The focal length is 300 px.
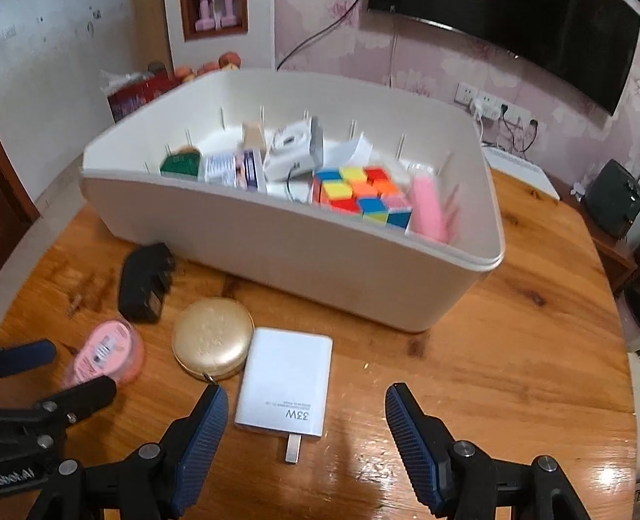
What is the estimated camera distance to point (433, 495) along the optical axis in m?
0.055

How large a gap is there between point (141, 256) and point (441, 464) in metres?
0.215

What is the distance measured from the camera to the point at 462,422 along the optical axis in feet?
0.506

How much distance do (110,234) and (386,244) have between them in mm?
252

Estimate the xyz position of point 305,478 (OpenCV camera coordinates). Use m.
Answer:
(-0.007, 0.114, 0.130)

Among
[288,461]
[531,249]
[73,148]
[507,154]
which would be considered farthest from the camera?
[73,148]

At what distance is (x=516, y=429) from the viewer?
149 millimetres

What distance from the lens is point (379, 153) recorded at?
34.0cm

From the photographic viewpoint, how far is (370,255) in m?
0.145

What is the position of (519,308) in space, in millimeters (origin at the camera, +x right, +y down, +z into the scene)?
(171, 34, 217)

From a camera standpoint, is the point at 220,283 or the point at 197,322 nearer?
the point at 197,322

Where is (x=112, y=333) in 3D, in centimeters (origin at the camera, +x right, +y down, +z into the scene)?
(-13.3, 4.2, 15.7)

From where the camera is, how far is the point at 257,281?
205 millimetres

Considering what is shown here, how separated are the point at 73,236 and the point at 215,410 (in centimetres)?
27.5

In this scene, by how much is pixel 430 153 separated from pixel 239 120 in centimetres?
24.0

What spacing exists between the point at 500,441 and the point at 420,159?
294 millimetres

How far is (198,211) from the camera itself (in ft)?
0.535

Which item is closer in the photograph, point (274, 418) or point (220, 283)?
point (274, 418)

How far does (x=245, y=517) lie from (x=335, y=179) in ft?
0.709

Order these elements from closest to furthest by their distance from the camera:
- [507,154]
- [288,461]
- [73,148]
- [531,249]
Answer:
1. [288,461]
2. [531,249]
3. [507,154]
4. [73,148]

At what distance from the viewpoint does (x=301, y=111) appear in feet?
1.095

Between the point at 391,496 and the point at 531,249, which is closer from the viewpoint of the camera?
the point at 391,496

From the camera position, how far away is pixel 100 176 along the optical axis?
16.3 cm
